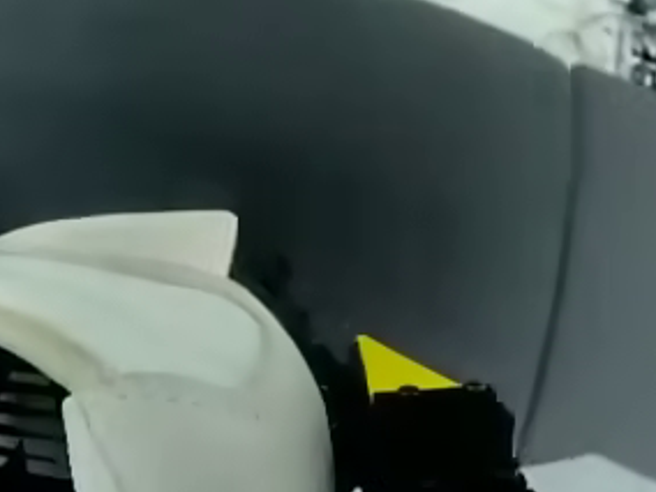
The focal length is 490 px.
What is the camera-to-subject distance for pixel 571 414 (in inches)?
15.29

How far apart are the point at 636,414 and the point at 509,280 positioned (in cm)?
23.6

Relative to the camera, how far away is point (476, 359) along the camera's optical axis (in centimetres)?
36.3

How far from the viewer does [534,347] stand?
37.5cm

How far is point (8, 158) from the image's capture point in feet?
0.934

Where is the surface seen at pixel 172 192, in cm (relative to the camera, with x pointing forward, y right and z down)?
(31.1, -10.3, -3.3)

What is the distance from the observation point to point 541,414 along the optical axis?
14.98 inches

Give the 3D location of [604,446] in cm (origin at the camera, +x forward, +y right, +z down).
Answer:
(40.1, 27.0, 21.2)

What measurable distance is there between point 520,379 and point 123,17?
417mm

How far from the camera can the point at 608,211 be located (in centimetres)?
38.9

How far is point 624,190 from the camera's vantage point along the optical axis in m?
0.395

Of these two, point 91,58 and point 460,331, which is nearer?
point 91,58

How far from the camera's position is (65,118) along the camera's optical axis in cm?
29.3

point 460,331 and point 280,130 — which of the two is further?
point 460,331

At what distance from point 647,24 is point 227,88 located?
5.478ft

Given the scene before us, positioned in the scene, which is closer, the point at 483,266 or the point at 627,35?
the point at 483,266

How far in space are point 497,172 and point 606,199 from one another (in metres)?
0.123
